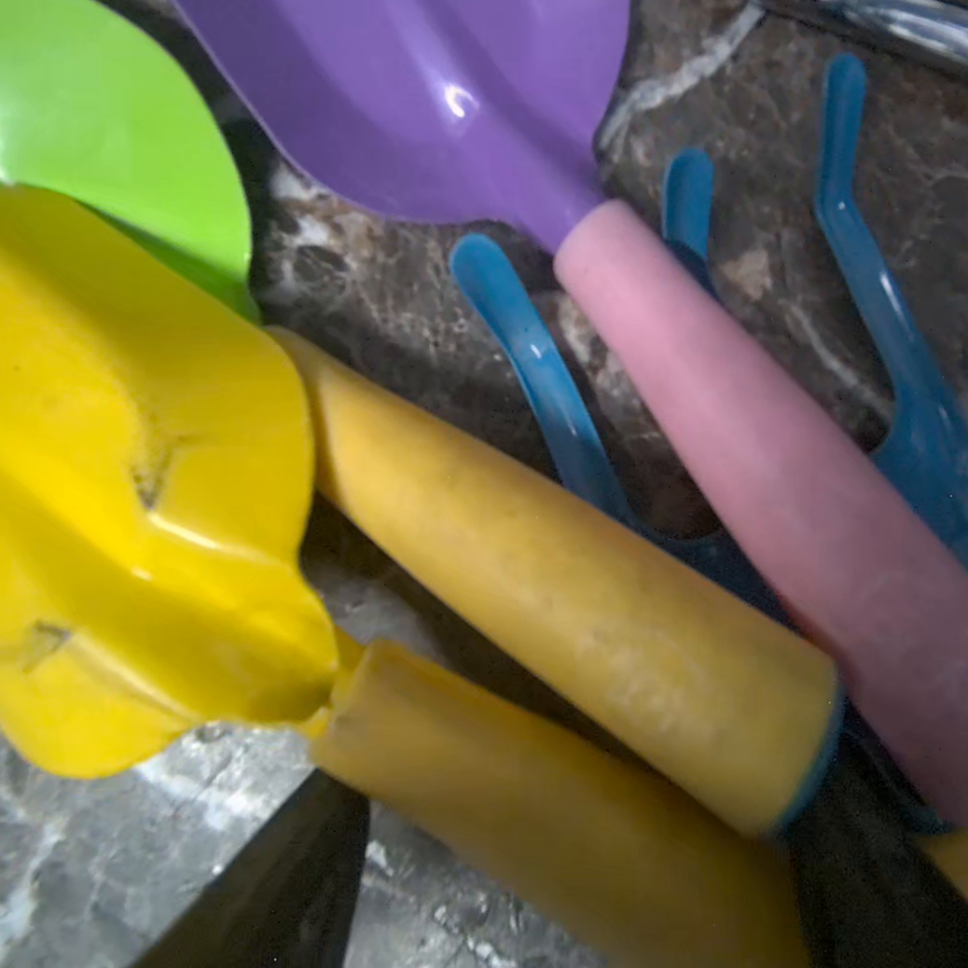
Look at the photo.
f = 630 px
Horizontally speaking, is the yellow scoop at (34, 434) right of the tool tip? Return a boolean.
false
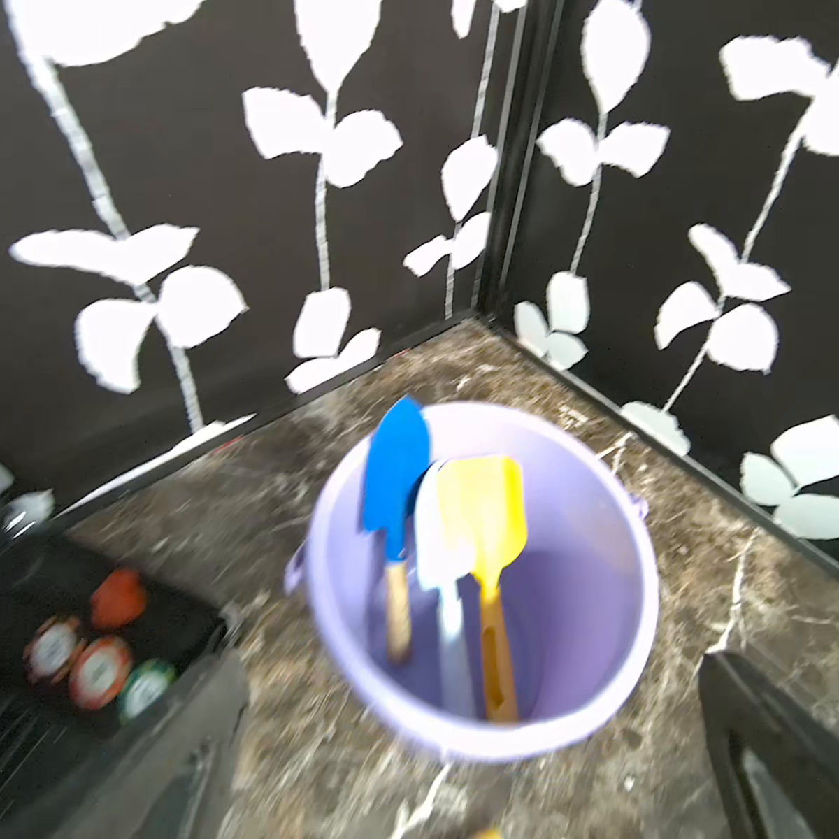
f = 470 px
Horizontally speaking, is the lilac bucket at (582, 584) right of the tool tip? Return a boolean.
true
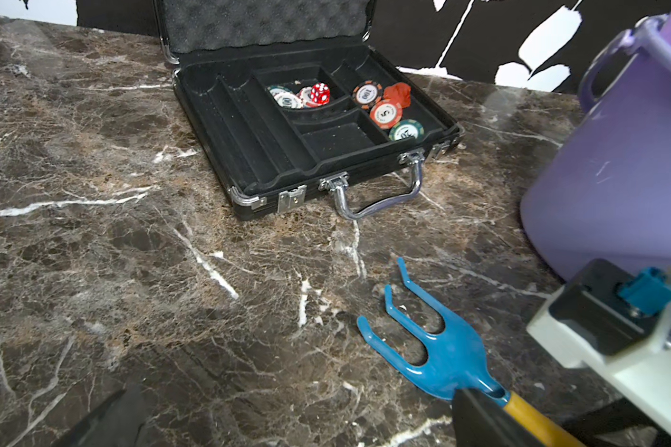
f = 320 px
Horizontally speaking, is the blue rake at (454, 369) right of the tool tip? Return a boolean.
true
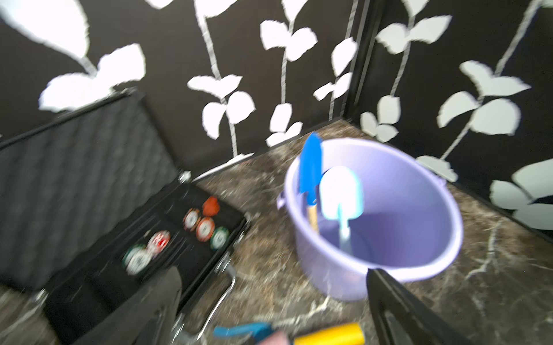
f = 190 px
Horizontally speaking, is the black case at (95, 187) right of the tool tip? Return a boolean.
false
